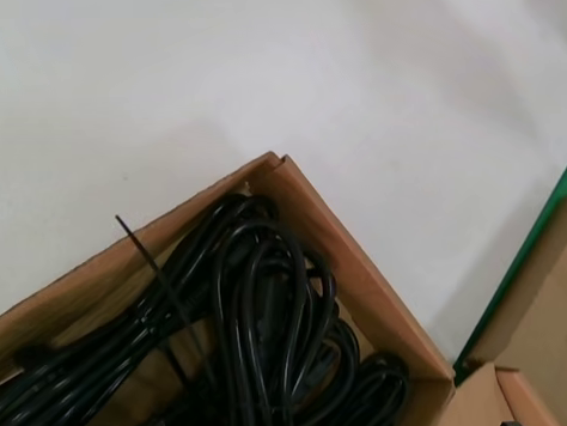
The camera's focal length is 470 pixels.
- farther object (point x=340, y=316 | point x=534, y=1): Point x=534, y=1.
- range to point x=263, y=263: 25.7 cm.
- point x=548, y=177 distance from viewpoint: 47.4 cm.
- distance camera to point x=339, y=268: 29.4 cm.
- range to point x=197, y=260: 26.6 cm.
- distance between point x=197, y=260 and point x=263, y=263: 3.8 cm.
